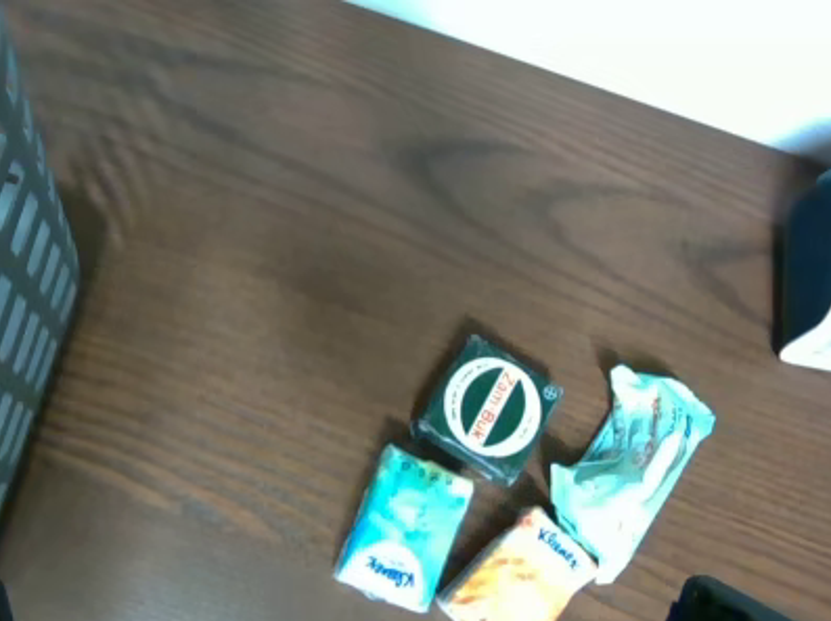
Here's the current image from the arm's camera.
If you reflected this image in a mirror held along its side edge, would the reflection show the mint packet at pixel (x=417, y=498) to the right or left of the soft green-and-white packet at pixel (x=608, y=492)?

right

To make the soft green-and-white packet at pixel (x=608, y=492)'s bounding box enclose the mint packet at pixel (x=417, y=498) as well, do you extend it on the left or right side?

left

